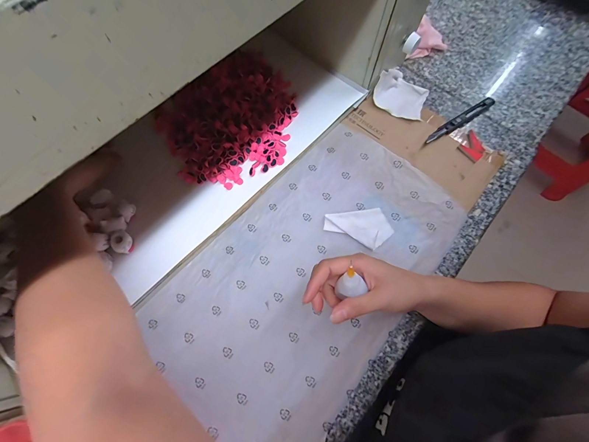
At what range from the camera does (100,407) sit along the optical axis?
16.9cm

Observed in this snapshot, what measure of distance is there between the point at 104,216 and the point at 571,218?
1.803m

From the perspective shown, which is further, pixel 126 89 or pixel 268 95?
pixel 268 95

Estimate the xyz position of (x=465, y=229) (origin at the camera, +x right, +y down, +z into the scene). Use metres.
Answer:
(0.230, 0.012, 0.376)

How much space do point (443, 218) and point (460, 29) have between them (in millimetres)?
416

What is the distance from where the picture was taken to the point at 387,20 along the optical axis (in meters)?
0.327

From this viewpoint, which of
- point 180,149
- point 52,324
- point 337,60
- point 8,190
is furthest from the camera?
point 337,60

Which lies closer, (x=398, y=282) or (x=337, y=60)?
(x=398, y=282)

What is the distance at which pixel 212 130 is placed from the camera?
0.369 meters

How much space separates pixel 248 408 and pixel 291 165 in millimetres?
283

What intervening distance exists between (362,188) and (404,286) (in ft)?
0.491

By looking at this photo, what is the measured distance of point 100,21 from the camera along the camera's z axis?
4.57 inches

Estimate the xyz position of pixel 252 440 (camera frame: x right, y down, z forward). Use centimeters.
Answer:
(-4.1, 21.5, 27.4)

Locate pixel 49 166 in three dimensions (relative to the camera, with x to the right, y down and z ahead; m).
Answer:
(-0.121, -0.027, 0.139)

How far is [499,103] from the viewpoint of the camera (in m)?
0.465

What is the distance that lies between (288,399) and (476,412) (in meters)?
0.169

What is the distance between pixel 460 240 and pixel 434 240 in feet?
0.151

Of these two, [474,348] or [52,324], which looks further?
[474,348]

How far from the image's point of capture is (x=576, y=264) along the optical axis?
1.336m

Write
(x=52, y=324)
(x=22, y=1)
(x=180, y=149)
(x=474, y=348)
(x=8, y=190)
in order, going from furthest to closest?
(x=180, y=149)
(x=474, y=348)
(x=52, y=324)
(x=8, y=190)
(x=22, y=1)

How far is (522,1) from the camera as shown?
1.877 feet

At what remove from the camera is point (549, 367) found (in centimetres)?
19.9

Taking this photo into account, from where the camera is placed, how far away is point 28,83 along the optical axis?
0.364ft
